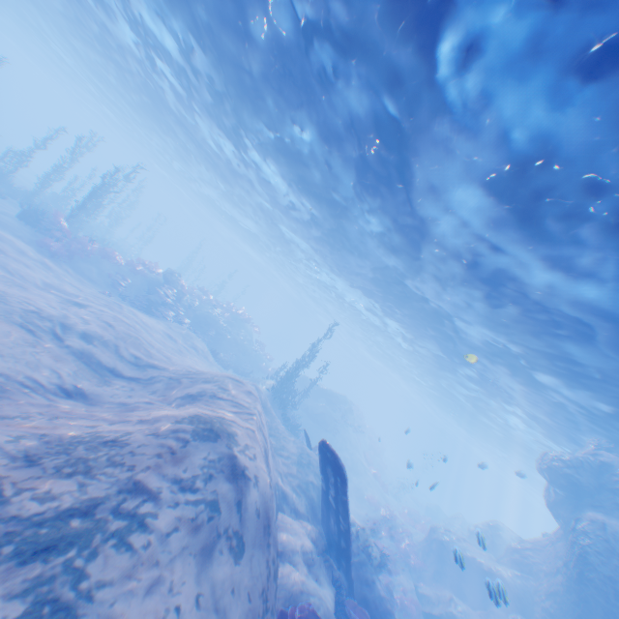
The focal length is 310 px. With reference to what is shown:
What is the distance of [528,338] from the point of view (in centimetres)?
1426

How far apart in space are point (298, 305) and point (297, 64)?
64987 mm

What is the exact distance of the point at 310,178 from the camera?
53.6 feet

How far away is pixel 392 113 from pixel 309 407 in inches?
1060

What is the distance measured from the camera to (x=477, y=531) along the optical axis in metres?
9.99

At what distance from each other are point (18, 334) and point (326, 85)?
12.2 m

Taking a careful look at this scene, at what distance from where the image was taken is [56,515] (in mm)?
3979

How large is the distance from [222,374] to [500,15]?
12.2 metres

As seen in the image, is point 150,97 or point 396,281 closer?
point 396,281

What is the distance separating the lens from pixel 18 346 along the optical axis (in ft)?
28.3

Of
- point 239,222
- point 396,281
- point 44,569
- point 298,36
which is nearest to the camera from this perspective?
point 44,569

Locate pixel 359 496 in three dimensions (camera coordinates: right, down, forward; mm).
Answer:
(4122, 15486, 25609)

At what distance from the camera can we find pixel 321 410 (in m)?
30.6

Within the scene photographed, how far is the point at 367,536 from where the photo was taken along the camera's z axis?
50.7ft

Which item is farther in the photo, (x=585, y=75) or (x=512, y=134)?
(x=512, y=134)

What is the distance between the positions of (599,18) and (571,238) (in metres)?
5.13

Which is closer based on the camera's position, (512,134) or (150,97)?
(512,134)

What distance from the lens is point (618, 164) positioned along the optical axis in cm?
635

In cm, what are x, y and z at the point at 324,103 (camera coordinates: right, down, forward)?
(53, -728, 1097)

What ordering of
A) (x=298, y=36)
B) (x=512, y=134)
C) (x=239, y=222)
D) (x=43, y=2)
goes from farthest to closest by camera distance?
(x=239, y=222)
(x=43, y=2)
(x=298, y=36)
(x=512, y=134)

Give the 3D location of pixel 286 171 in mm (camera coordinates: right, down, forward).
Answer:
(-1304, -7904, 17750)

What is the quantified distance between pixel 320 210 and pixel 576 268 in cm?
1304

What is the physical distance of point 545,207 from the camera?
27.1 ft
